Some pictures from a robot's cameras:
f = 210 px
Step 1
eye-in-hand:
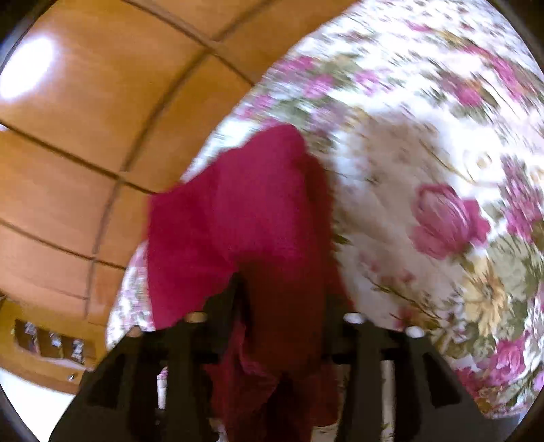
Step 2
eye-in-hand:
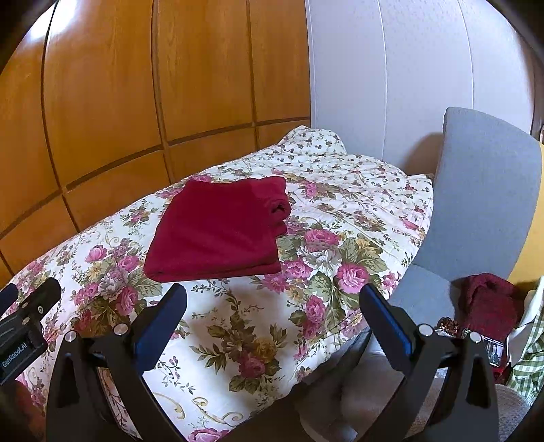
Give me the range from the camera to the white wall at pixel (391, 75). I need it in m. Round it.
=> 0.60
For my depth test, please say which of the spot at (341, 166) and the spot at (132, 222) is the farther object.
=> spot at (341, 166)
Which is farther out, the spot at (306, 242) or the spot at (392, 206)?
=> spot at (392, 206)
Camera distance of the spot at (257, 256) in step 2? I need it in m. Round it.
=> 0.26
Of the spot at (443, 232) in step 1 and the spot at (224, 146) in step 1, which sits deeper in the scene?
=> spot at (224, 146) in step 1
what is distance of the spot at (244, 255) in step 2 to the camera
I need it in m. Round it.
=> 0.26
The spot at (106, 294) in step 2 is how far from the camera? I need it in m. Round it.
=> 0.26
